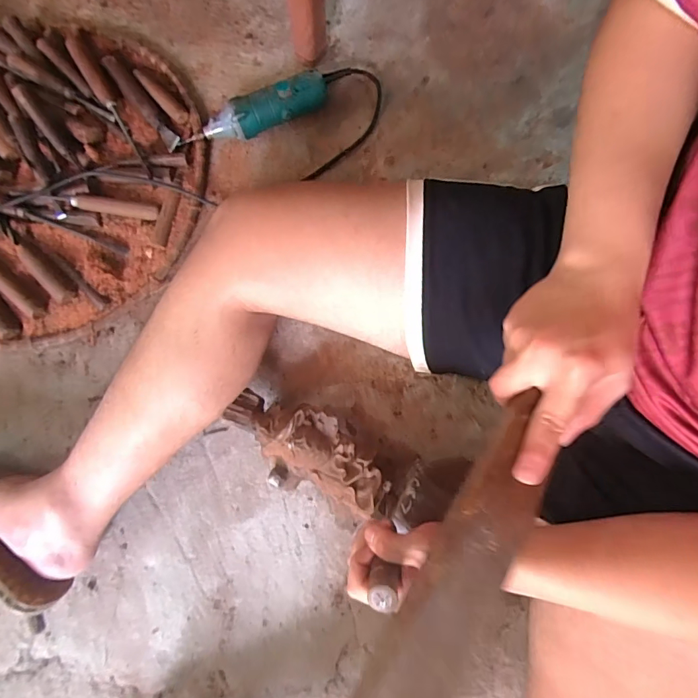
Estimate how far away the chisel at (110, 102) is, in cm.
60.6
